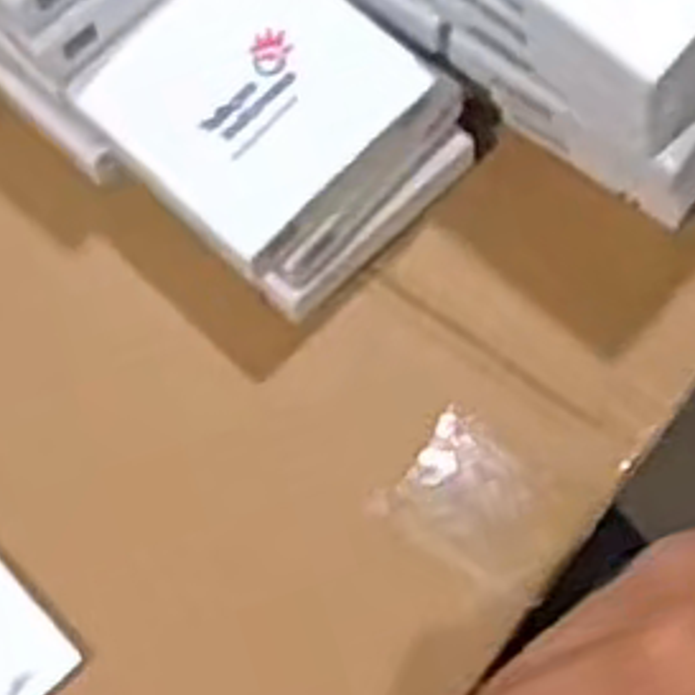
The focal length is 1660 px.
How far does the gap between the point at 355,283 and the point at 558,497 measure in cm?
10.0

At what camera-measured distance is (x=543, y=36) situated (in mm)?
481

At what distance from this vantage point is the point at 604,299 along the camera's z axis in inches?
22.15

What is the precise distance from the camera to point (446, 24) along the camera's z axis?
0.527m

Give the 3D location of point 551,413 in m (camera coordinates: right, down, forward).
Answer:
(0.068, 0.022, 0.555)

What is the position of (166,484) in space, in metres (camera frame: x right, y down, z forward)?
(-0.059, 0.045, 0.544)

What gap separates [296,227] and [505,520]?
0.120 meters

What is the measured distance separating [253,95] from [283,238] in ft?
0.151

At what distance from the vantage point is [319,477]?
0.547 metres

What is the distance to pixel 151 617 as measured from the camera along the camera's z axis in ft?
1.731

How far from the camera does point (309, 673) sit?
52.3 cm

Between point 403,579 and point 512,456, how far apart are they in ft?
0.182

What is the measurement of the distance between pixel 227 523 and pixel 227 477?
0.016m

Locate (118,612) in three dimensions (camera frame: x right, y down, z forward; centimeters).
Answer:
(-7.3, 8.4, 52.8)

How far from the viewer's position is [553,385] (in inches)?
21.94

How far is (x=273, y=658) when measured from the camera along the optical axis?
52.4 centimetres

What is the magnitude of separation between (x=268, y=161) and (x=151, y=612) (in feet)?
0.484

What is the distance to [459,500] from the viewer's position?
1.789 ft
